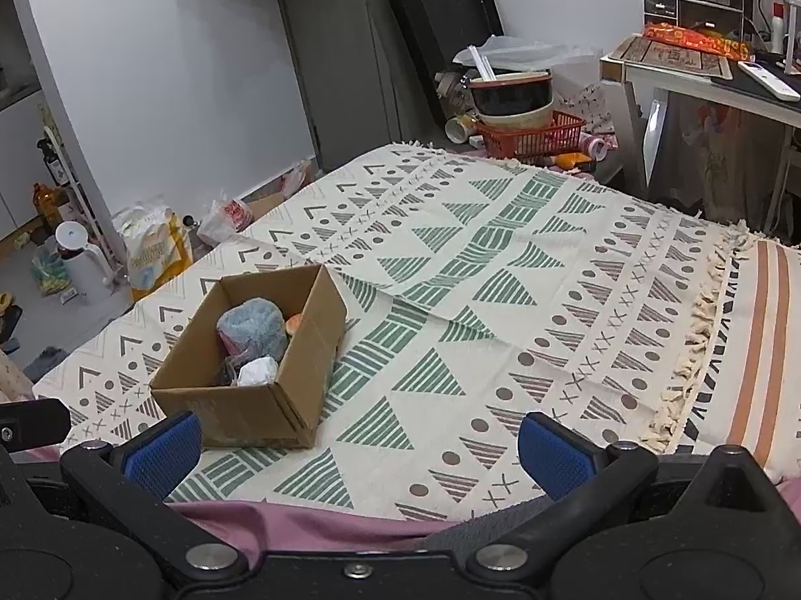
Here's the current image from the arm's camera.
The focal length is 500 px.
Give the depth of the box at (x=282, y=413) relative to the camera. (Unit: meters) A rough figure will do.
0.44 meters
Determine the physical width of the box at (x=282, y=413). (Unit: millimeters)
184 millimeters
